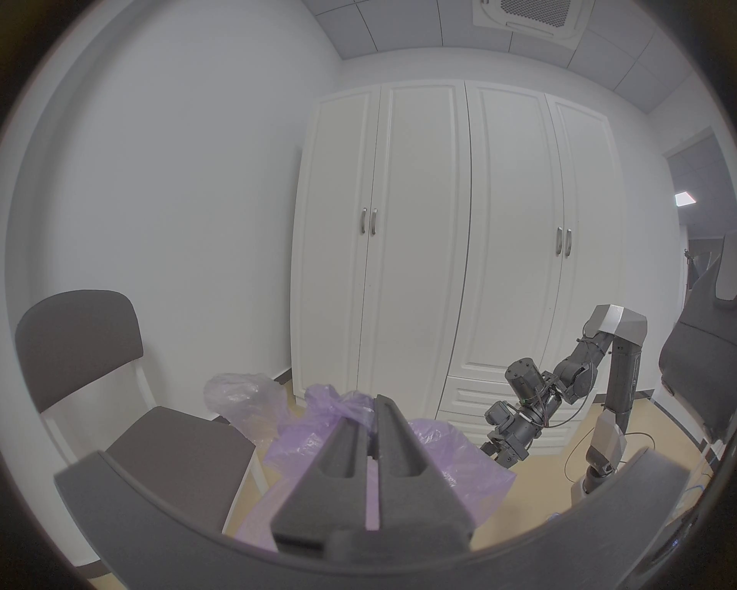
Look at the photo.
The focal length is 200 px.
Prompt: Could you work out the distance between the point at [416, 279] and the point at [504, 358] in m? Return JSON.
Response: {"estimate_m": 0.489}

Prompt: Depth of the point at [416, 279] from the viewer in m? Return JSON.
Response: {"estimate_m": 0.763}

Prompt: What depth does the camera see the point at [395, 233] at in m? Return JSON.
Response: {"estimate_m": 0.767}

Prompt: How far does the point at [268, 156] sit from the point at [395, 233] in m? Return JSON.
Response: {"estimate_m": 0.836}

